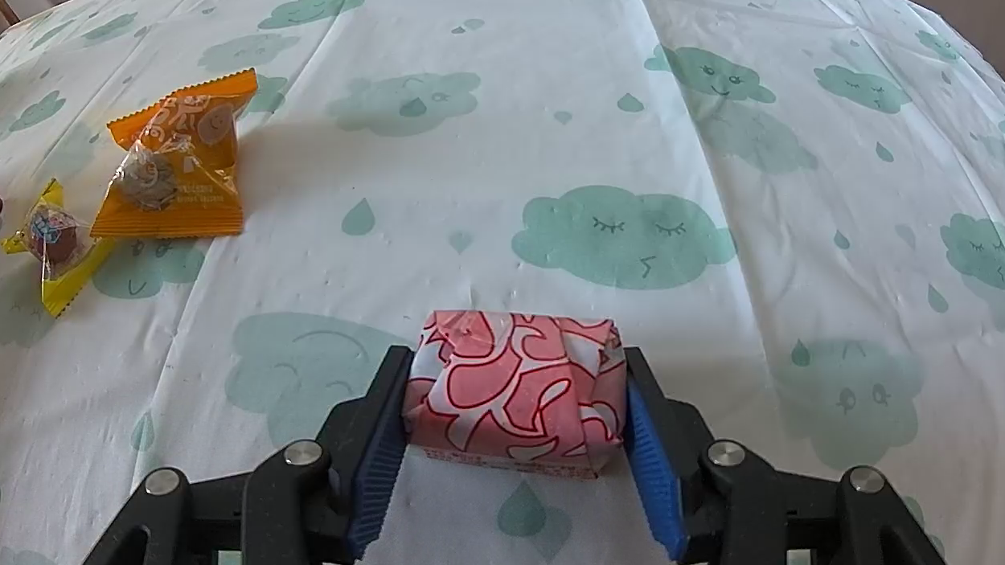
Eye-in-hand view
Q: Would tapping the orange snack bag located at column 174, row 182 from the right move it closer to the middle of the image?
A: no
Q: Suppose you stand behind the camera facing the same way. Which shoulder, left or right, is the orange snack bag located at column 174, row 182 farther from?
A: right
